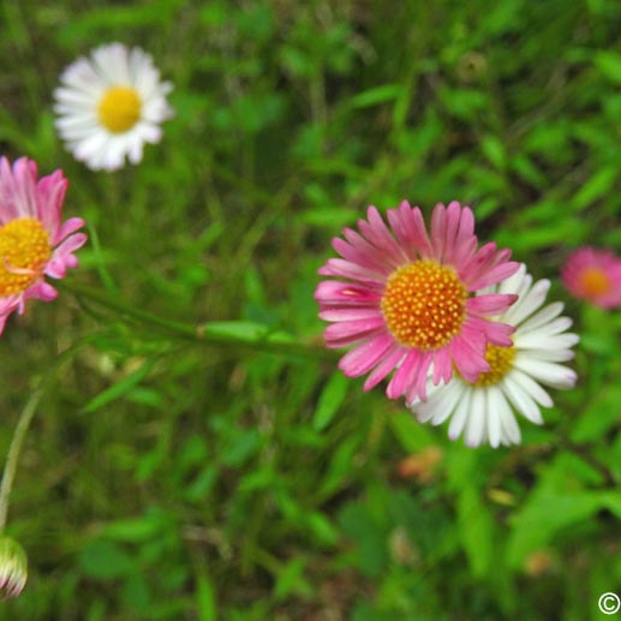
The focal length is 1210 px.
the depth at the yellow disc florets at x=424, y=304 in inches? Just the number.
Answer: 4.9
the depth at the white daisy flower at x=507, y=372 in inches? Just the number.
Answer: 5.0
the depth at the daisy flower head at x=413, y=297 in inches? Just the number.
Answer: 4.9
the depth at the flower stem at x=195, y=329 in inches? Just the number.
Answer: 5.1
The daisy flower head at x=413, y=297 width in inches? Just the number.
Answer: 0.8
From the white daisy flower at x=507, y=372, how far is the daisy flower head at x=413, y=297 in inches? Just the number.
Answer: 0.5
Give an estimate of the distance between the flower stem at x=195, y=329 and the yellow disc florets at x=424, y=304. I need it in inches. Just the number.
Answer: 1.0
